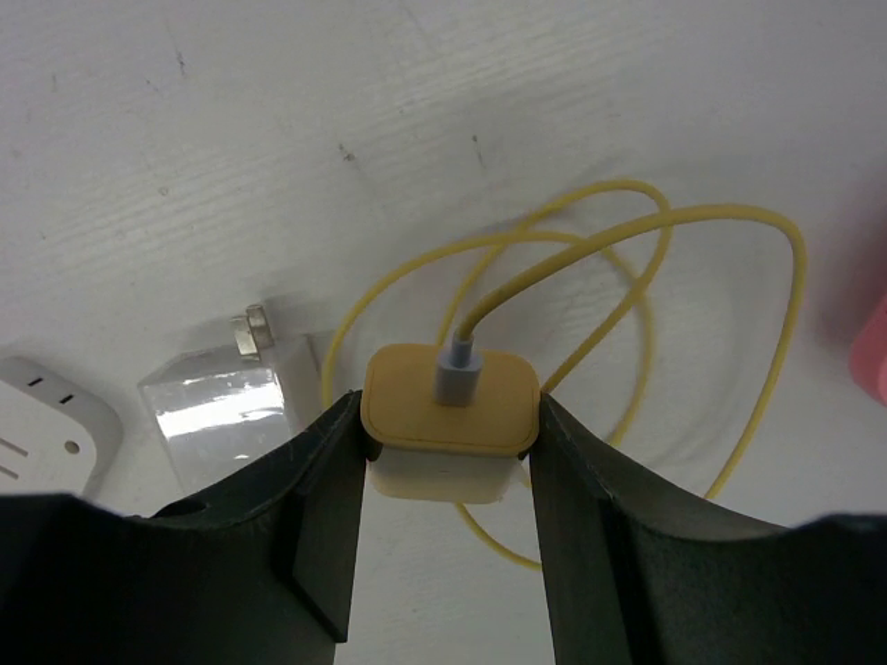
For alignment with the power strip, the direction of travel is left.
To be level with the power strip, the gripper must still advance 0.021 m.
